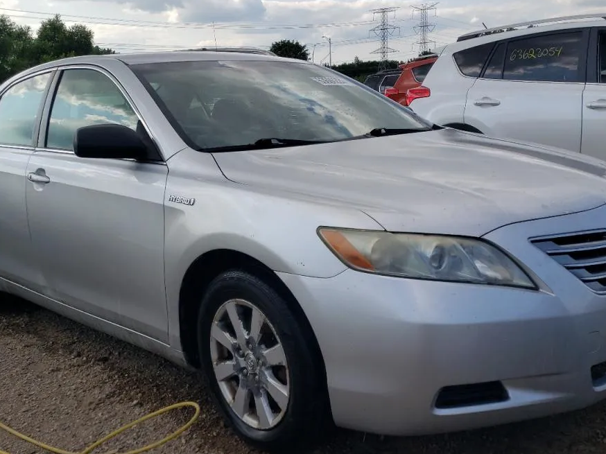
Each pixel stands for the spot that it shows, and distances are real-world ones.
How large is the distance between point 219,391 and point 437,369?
1045 mm

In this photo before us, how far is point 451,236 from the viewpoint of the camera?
2.34m

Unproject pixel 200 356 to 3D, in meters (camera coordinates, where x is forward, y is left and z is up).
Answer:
(3.00, 0.42, -0.53)

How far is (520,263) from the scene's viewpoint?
2.32 metres

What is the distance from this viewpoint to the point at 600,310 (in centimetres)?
235

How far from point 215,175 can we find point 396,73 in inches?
646

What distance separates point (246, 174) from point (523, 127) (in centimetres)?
431

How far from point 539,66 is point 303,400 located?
16.5ft

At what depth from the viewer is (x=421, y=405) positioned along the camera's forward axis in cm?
232

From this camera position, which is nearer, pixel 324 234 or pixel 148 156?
pixel 324 234

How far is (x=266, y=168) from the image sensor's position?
2884 millimetres

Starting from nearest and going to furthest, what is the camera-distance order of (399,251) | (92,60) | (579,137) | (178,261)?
(399,251) < (178,261) < (92,60) < (579,137)

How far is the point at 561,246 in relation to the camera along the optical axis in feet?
7.91

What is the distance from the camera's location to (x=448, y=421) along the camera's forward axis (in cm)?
234

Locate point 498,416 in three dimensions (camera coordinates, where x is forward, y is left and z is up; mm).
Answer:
(2343, -634, -615)

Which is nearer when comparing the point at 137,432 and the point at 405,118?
the point at 137,432

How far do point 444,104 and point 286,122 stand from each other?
394 centimetres

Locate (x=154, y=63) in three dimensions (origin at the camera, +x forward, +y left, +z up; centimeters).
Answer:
(363, 73, 80)

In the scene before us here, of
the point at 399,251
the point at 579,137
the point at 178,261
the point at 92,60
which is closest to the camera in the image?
the point at 399,251

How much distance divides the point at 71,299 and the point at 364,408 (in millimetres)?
1919

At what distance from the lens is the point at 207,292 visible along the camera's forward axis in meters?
2.84

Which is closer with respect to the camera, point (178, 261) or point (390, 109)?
point (178, 261)

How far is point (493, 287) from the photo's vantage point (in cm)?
227
